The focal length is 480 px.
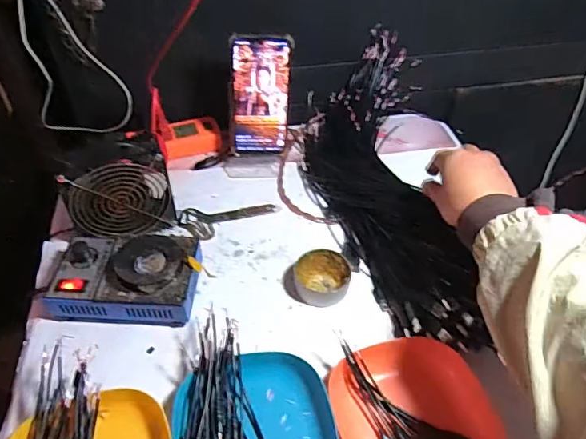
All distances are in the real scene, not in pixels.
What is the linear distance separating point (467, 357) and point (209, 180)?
40.5cm

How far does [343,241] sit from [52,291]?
333 millimetres

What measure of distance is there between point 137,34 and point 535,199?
519 millimetres

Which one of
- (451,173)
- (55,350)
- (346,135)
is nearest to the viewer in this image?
(55,350)

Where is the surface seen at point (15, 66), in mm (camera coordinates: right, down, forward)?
(-370, -202, 630)

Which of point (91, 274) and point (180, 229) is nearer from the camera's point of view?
point (91, 274)

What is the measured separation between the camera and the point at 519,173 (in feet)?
2.949

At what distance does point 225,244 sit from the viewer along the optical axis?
1.934ft

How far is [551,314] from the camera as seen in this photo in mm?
318

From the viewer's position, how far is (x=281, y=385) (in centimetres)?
44.6

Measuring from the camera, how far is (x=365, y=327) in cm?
50.9

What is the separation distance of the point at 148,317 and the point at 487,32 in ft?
2.062

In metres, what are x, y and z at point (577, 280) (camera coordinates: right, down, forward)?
(0.186, 0.040, 0.316)

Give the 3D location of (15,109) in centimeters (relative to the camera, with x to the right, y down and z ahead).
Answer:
(-39.3, -15.4, 66.8)

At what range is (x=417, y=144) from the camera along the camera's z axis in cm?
74.6

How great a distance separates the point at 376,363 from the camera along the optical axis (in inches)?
18.12

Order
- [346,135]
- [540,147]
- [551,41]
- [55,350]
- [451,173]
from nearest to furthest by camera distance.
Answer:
[55,350] → [451,173] → [346,135] → [551,41] → [540,147]

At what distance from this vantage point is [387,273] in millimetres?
544

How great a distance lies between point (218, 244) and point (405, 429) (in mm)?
300

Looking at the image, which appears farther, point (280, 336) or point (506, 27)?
point (506, 27)

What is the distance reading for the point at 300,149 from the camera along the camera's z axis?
2.357 ft

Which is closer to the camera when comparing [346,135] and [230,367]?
[230,367]

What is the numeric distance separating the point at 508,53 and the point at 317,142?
330 millimetres
